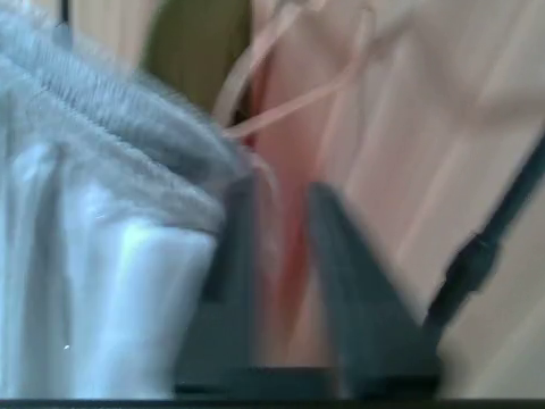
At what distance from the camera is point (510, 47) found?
40.3 centimetres

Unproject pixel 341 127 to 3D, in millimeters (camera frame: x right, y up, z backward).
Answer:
(100, 112, -545)

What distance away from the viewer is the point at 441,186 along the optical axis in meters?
0.49

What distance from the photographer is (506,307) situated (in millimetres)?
495

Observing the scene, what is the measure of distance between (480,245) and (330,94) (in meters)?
0.31

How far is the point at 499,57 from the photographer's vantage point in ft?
1.35

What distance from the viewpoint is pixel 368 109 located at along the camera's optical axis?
0.51 metres

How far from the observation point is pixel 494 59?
41.5 centimetres

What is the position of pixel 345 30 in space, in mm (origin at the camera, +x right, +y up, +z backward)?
(95, 227, -483)

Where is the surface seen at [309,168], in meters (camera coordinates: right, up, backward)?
(0.060, 0.058, -0.606)

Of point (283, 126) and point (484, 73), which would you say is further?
point (283, 126)

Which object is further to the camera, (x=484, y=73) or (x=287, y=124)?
(x=287, y=124)

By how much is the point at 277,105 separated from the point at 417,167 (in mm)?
236

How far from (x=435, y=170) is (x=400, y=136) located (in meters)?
0.06

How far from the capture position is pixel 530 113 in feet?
1.35

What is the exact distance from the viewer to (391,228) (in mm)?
552

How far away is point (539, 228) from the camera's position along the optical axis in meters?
0.44

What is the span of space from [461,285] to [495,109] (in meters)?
0.23

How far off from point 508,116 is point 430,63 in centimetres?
10.7

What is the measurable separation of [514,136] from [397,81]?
15.0cm
